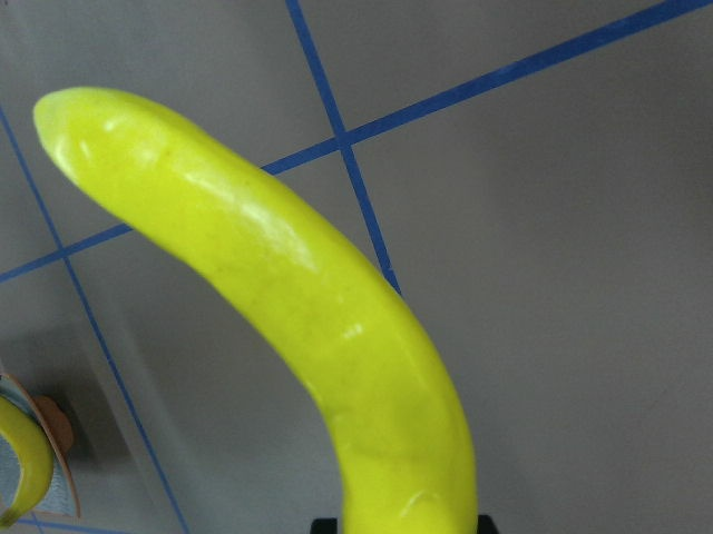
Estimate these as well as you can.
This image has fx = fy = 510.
**Question:** Estimate the camera's range to the spot at (513, 384). Give it in centimeters.
**Answer:** 38.3 centimeters.

**Question:** Quick one: depth of the spot at (101, 498)? Give it in centimeters.
**Answer:** 73.6 centimeters.

**Question:** Given 20 centimeters, is the spot at (181, 239) nearer the camera than that?
**Answer:** Yep.

**Question:** What's the camera depth reading for the spot at (347, 38)? Give it in centimeters.
**Answer:** 36.0 centimeters.

**Question:** Give me the range from the camera to the spot at (712, 396). Give it in centimeters.
**Answer:** 32.2 centimeters.

**Question:** Tell me how far into the scene the spot at (347, 296) sits, measured from the camera. Give it in centimeters.
**Answer:** 12.0 centimeters.

